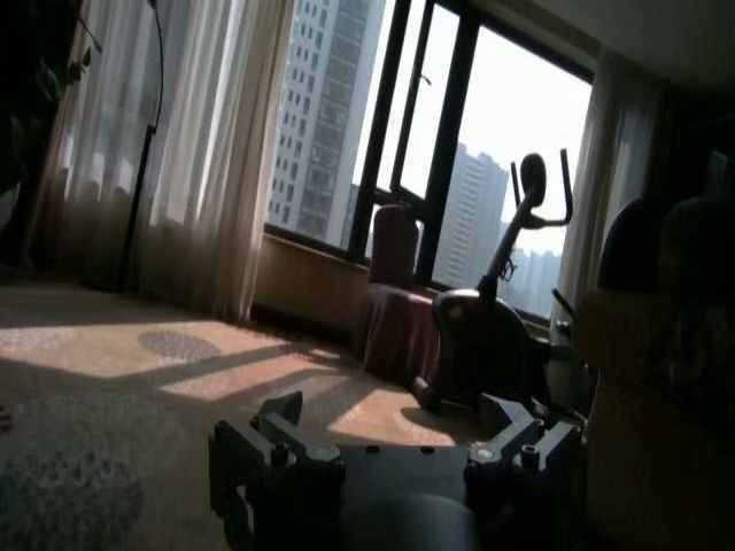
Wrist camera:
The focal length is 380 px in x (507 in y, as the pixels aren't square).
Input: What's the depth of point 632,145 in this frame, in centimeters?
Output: Roughly 330.2cm.
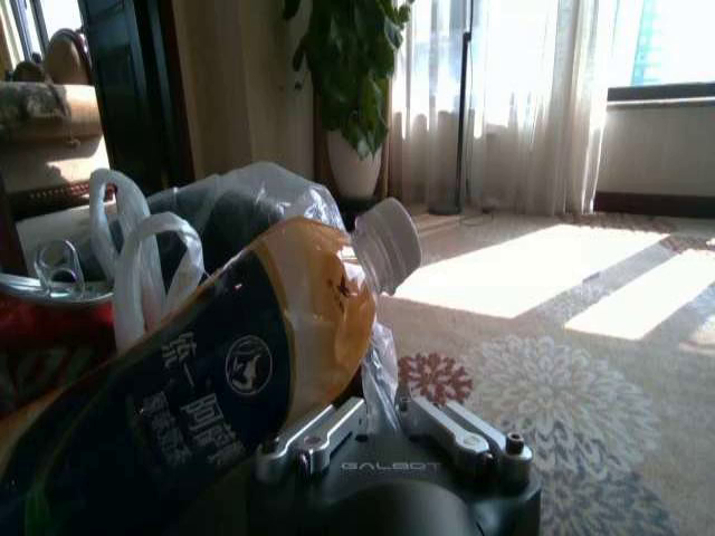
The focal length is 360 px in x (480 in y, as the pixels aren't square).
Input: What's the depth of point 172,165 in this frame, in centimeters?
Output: Roughly 201.4cm.
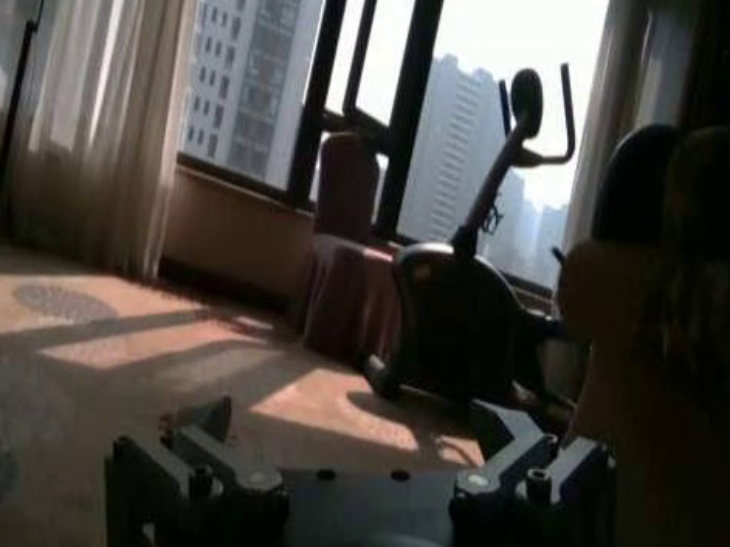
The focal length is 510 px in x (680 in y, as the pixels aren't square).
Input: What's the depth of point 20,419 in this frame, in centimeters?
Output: Roughly 103.0cm.
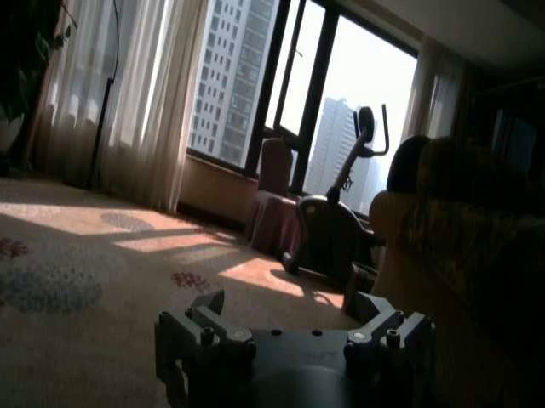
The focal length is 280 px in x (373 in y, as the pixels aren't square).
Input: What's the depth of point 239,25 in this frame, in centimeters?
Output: Roughly 308.6cm.
